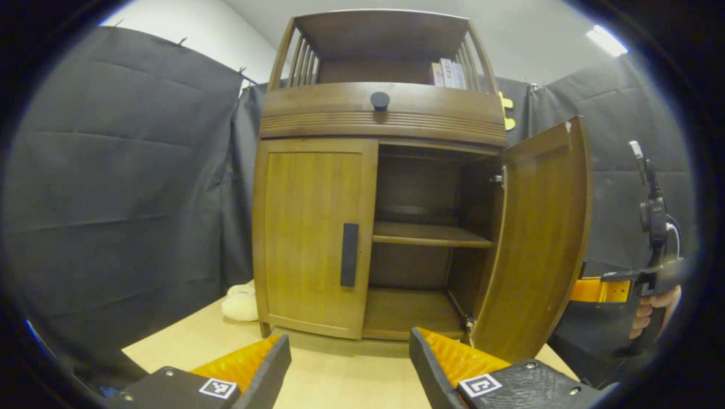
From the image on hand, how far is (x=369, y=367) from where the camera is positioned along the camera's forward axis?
52.0 cm

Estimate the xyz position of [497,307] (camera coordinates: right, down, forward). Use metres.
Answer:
(0.319, 0.259, 0.425)

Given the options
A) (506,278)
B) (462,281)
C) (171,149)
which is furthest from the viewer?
(171,149)

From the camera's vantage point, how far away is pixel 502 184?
49.3 centimetres

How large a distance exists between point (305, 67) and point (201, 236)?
3.953ft

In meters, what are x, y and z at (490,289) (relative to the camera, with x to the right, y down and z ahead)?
(0.320, 0.229, 0.478)

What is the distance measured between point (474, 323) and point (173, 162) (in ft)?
5.222

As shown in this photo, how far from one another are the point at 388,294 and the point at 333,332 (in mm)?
330

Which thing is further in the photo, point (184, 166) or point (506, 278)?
point (184, 166)

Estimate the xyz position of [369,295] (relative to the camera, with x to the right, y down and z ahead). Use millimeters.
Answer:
(32, 378, 799)

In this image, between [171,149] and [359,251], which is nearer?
[359,251]

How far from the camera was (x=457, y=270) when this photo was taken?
76.9cm

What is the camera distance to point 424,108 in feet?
1.668

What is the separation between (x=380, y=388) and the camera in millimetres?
426

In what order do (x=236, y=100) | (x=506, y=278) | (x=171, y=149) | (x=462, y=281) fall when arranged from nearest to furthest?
(x=506, y=278) → (x=462, y=281) → (x=171, y=149) → (x=236, y=100)

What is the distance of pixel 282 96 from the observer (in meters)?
0.548

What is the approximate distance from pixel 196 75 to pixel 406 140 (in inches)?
62.15

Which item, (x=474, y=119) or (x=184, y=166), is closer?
(x=474, y=119)

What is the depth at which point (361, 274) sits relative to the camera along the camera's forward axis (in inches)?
20.96

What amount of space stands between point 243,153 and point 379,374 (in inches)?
62.10

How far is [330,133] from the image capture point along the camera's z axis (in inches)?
21.11

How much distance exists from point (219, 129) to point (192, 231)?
2.734ft

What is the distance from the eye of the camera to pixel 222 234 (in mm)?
1330
